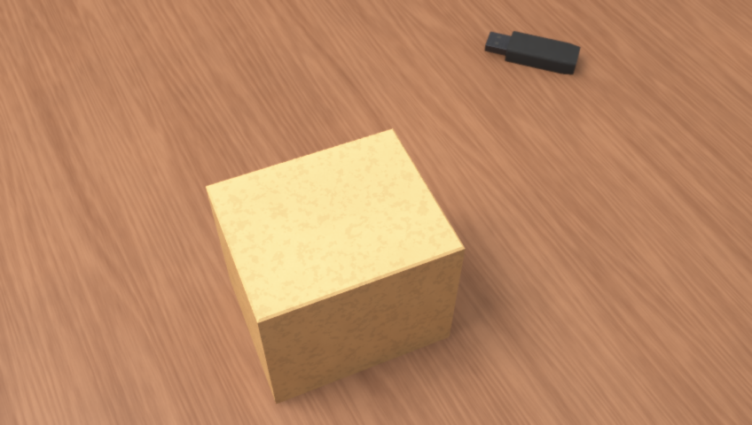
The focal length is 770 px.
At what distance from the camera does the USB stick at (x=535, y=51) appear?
Approximately 411 millimetres

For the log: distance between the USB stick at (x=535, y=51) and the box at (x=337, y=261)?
Approximately 206 millimetres

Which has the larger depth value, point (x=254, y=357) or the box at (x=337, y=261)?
Point (x=254, y=357)

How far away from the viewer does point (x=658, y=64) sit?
Approximately 420 millimetres

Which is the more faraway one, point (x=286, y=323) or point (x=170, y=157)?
Point (x=170, y=157)

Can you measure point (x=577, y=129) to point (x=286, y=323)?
Approximately 203 millimetres

